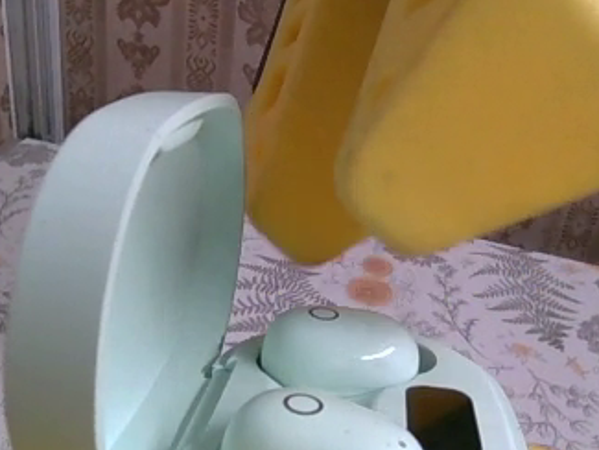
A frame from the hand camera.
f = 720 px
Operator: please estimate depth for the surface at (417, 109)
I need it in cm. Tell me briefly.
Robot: Relative to the camera, the surface at (417, 109) sits at a depth of 7.6 centimetres.
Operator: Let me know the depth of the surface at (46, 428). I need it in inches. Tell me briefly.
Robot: The depth of the surface at (46, 428) is 2.4 inches.
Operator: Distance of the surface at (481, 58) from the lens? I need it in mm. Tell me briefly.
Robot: Relative to the camera, the surface at (481, 58) sits at a depth of 72 millimetres.
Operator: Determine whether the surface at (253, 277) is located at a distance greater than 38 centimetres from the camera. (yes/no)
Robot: Yes
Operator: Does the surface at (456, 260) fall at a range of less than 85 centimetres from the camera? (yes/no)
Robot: Yes
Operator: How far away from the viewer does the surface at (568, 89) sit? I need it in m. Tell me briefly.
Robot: Along the camera's viewing axis, the surface at (568, 89) is 0.072 metres out.
